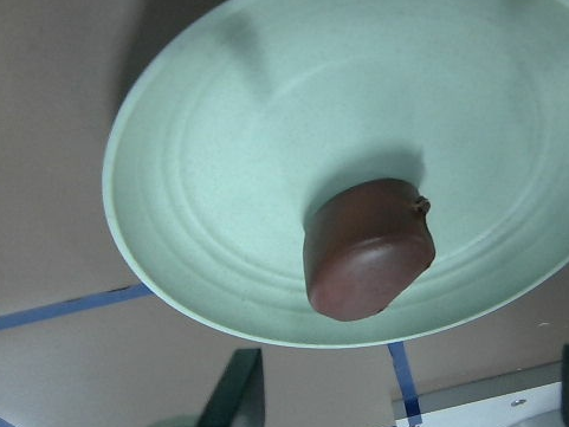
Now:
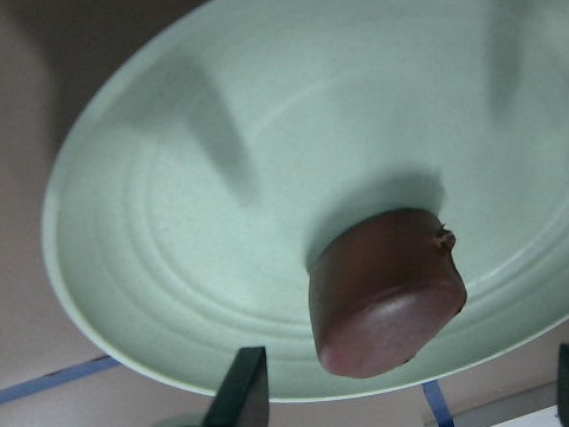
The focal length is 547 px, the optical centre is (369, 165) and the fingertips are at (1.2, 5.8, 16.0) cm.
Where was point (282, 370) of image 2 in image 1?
[273, 315]
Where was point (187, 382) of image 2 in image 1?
[192, 310]
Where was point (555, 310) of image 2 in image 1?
[512, 286]
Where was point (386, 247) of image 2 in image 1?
[372, 206]
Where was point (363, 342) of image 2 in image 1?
[346, 283]
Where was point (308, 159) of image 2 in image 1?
[315, 125]
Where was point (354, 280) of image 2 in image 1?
[343, 230]
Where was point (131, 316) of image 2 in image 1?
[155, 244]
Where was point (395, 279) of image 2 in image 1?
[377, 231]
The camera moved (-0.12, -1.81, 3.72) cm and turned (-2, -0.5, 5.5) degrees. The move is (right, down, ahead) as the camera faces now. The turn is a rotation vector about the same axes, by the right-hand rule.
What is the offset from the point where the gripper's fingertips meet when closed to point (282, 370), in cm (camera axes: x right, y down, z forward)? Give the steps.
Same point in image 1: (273, 315)
Lens distortion: small
With the camera's turn undone = (273, 315) rotated by (2, 0.5, -5.5) degrees = (293, 303)
Disparity in y = 303 − 370 = -67 px
Pixels from centre = 303 − 165 = 138 px
Depth = (focal length × move down − pixels from centre × move ahead) / disparity = (547 × (-1.81) − 138 × 3.72) / (-67) = (-990.07 − 513.36) / (-67) = -1503.43 / (-67) = 22.4 cm
Right of the camera = (x − centre x) × depth / focal length = (282 − 369) × 22.4 / 547 = -3.6 cm
Down from the camera = (y − centre y) × depth / focal length = (370 − 165) × 22.4 / 547 = 8.4 cm
From the fingertips = (right, down, depth) − fingertips = (-3.6, 8.4, 22.4) − (1.2, 5.8, 16.0) = (-4.8, 2.6, 6.4) cm
Between the fingers? no
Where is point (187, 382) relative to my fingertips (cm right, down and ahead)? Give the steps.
Same point in image 1: (192, 310)
Lens distortion: small
With the camera's turn undone = (192, 310) rotated by (2, 0.5, -5.5) degrees = (212, 305)
Disparity in y = 305 − 382 = -77 px
Pixels from centre = 305 − 165 = 140 px
Depth = (focal length × move down − pixels from centre × move ahead) / disparity = (547 × (-1.81) − 140 × 3.72) / (-77) = (-990.07 − 520.8) / (-77) = -1510.87 / (-77) = 19.6 cm
Right of the camera = (x − centre x) × depth / focal length = (187 − 369) × 19.6 / 547 = -6.5 cm
Down from the camera = (y − centre y) × depth / focal length = (382 − 165) × 19.6 / 547 = 7.8 cm
From the fingertips = (right, down, depth) − fingertips = (-6.5, 7.8, 19.6) − (1.2, 5.8, 16.0) = (-7.7, 2.0, 3.6) cm
Between the fingers? no
